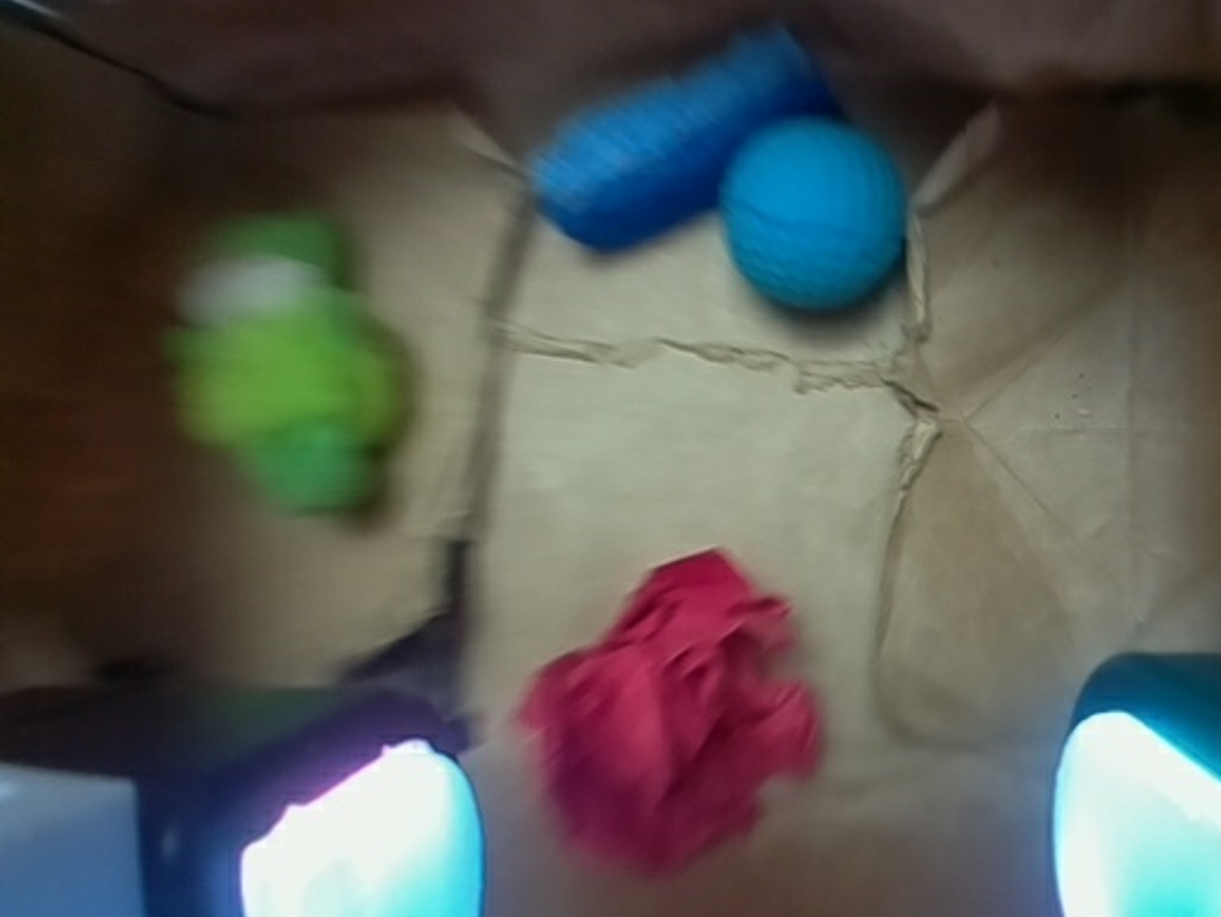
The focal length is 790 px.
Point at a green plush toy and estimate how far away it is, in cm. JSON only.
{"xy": [288, 364], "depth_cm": 17.2}
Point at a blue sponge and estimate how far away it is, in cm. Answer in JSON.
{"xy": [635, 165], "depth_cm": 17.4}
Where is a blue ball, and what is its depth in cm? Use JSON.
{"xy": [815, 205], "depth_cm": 15.6}
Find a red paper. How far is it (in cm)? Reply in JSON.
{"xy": [661, 723], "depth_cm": 14.3}
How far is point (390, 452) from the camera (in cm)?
19.7
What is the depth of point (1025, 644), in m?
0.176
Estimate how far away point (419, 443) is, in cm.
19.6
